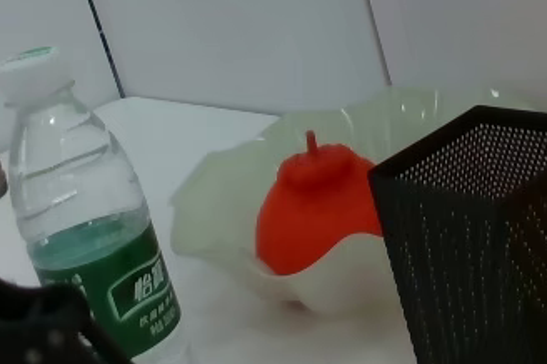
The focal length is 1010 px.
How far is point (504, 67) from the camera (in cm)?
65.0
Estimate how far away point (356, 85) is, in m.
0.77
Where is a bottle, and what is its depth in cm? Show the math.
Position in the image: (84, 226)
Opposite edges: (29, 249), (146, 202)
Size in pixels = √((146 - 29)² + (249 - 202)²) = 126 px
Real size ≈ 5.8 cm
Distance from the camera = focal length · real size / size in pixels = 1010 · 5.8 / 126 = 46.5 cm
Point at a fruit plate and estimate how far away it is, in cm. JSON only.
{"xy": [217, 201], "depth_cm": 60.3}
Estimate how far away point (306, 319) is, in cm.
53.0
